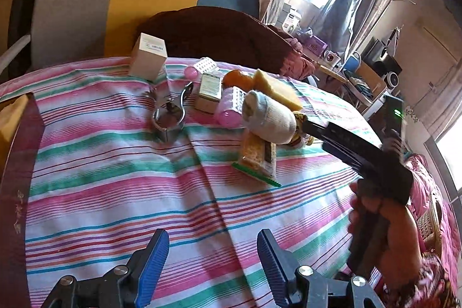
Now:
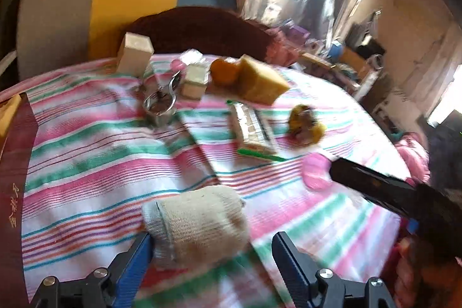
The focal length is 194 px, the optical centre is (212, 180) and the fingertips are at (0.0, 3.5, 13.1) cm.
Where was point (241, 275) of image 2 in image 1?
[229, 297]
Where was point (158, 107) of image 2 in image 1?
[167, 120]
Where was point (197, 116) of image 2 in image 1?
[205, 133]
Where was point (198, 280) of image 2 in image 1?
[190, 299]
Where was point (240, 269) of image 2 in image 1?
[229, 291]
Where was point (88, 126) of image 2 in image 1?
[95, 134]
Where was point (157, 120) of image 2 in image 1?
[165, 135]
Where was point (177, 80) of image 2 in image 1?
[189, 91]
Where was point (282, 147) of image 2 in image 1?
[283, 171]
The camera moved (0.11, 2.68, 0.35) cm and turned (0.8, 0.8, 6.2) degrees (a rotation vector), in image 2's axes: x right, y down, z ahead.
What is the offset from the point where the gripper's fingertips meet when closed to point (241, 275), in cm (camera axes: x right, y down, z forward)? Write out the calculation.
Same point in image 1: (229, 297)
Lens distortion: too large to triangulate
Estimated depth ≈ 14.4 cm
Right of the camera ≈ 2.4 cm
Down from the camera ≈ 7.7 cm
Offset = (right, down, depth) - fingertips = (2.4, 7.7, 14.4) - (0.0, 3.5, 13.1) = (2.4, 4.2, 1.3) cm
Would the fingertips close on that exact spot? no
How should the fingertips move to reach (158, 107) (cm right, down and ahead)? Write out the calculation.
Same point in image 1: (167, 120)
Lens distortion: too large to triangulate
Estimated depth ≈ 21.4 cm
Right of the camera ≈ -6.6 cm
Down from the camera ≈ -8.8 cm
Offset = (right, down, depth) - fingertips = (-6.6, -8.8, 21.4) - (0.0, 3.5, 13.1) = (-6.6, -12.3, 8.3) cm
Would the fingertips close on that exact spot? no
